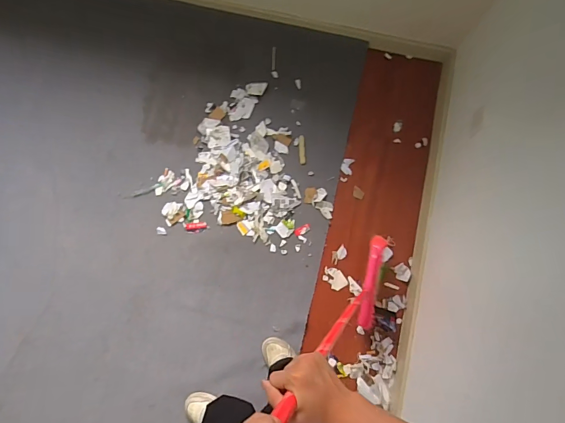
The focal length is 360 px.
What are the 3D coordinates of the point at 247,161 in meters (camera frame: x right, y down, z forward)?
(-0.138, -0.196, 1.424)

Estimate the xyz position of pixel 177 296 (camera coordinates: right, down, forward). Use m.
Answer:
(-0.400, 0.322, 1.376)

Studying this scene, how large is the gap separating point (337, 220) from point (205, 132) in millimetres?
631

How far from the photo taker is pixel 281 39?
4.876 feet

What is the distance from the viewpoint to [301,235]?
1.395 meters

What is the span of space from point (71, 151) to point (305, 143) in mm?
933

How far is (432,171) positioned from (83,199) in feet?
4.464

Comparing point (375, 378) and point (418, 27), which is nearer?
point (375, 378)

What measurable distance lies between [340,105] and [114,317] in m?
1.187

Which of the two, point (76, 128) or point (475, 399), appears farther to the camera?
point (76, 128)

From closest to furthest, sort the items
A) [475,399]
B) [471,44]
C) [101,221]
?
1. [475,399]
2. [471,44]
3. [101,221]

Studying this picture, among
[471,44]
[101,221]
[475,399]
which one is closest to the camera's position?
[475,399]

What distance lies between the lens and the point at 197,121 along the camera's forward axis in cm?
144.6

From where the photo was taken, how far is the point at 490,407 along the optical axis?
42.52 inches

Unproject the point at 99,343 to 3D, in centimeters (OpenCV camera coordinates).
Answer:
(-67.0, 48.1, 132.5)

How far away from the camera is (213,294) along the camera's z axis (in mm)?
1382

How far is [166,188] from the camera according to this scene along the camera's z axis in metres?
1.416

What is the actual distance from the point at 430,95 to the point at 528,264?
0.764 metres

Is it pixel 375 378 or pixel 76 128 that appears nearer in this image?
pixel 375 378

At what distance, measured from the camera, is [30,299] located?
1.368m

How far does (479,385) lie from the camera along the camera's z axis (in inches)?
45.73

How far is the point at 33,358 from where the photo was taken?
1326 mm

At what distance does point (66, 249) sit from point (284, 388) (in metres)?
1.226
